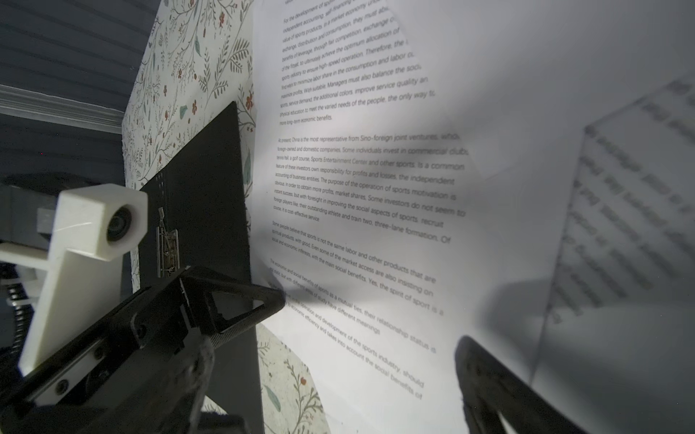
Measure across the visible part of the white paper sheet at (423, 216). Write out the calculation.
Real size ≈ 21.1 cm
Endpoints: (251, 213), (564, 219)
Apparent size = √((564 - 251)² + (219 - 213)²) = 313 px
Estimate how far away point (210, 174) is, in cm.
28.8
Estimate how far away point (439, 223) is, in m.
0.116
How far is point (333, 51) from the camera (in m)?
0.158
